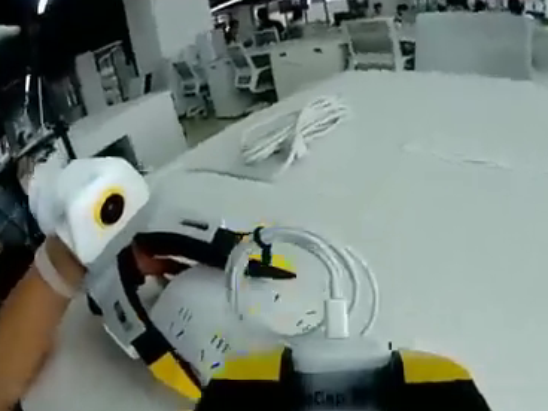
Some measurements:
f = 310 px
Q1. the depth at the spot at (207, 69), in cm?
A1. ~371.5 cm.

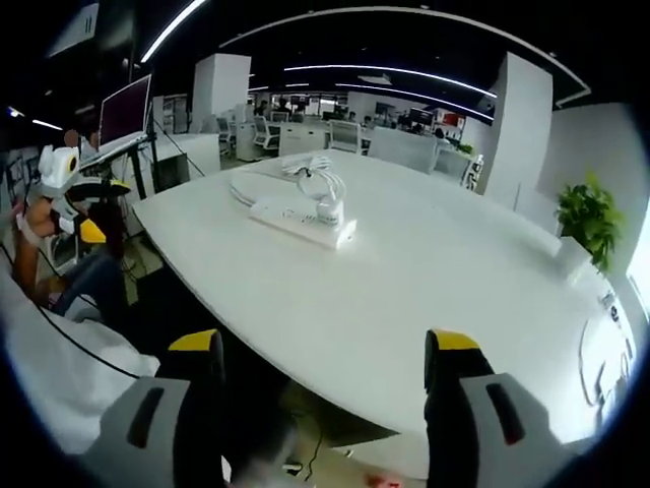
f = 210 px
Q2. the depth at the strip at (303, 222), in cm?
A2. ~38.6 cm.

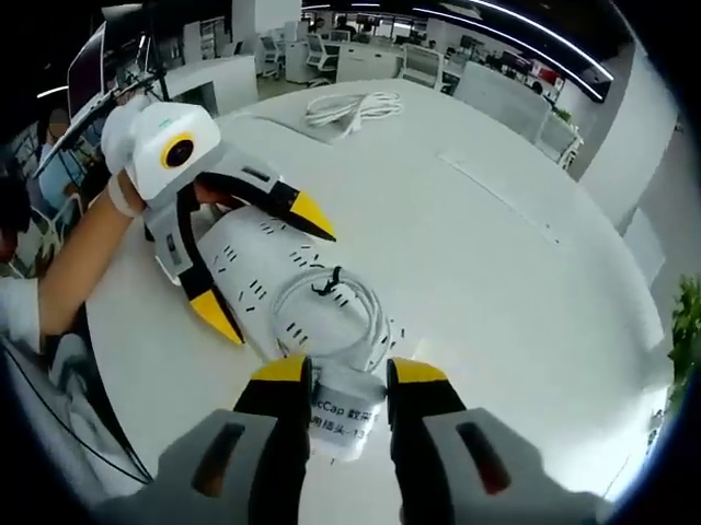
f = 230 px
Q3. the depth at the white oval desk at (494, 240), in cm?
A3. ~25.5 cm.

